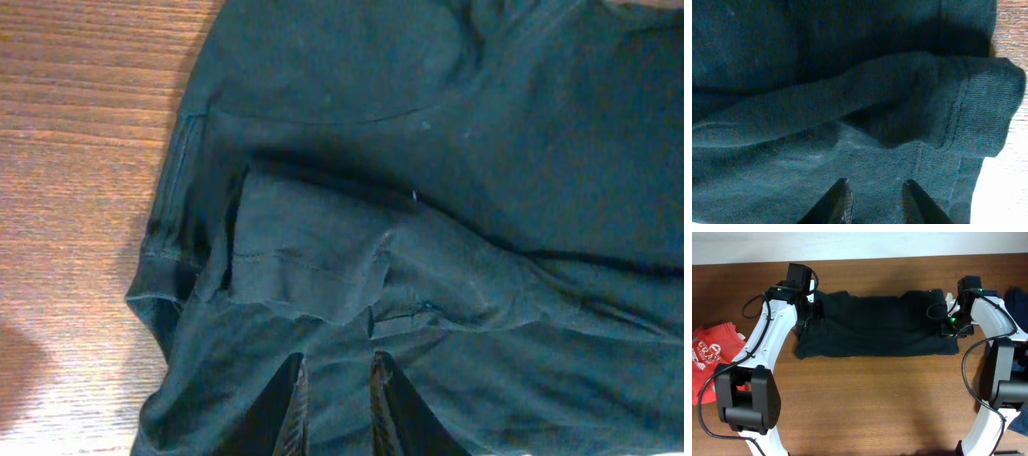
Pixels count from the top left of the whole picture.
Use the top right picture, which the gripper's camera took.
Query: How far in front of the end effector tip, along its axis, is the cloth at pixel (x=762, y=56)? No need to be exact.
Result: 4 centimeters
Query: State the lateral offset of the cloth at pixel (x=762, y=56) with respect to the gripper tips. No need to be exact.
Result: Left: 6 centimeters
